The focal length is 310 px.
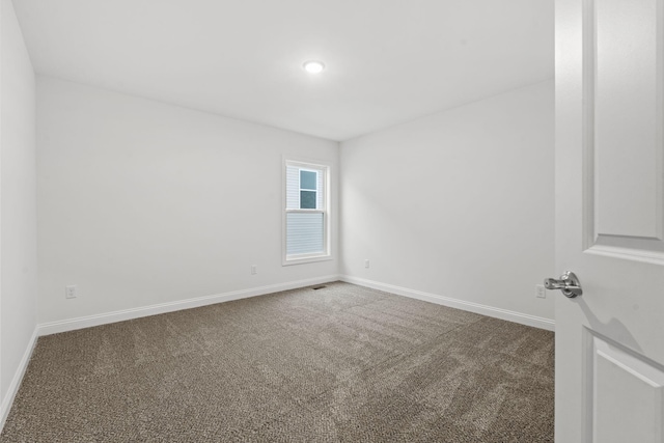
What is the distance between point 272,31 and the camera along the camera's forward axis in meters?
2.27

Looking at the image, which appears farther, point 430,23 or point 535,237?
point 535,237

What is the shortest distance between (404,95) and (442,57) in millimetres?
822

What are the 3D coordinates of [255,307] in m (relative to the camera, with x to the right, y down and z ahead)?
(-0.94, 1.06, 3.80)

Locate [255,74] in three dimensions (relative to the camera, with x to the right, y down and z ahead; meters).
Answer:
(-0.72, -1.40, 2.93)

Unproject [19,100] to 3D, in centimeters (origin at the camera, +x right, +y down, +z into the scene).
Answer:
(-225, -88, 223)

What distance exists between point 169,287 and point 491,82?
4.16m

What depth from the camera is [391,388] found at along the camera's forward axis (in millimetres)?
2000

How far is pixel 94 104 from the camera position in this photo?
3174mm

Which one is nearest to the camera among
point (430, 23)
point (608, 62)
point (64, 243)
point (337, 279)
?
point (608, 62)

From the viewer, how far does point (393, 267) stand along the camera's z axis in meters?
4.51

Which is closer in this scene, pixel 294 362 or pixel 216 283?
pixel 294 362

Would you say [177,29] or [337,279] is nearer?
[177,29]

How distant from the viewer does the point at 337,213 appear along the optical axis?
542 centimetres

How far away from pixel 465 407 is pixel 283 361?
1.29m

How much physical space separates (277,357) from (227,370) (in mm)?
390

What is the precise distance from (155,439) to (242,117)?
362cm

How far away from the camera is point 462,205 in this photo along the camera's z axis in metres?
3.72

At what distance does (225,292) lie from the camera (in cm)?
410

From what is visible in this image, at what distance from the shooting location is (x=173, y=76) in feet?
9.69

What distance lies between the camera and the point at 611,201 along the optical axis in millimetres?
710

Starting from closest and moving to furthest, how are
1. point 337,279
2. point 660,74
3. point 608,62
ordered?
1. point 660,74
2. point 608,62
3. point 337,279

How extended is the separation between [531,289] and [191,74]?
396 centimetres
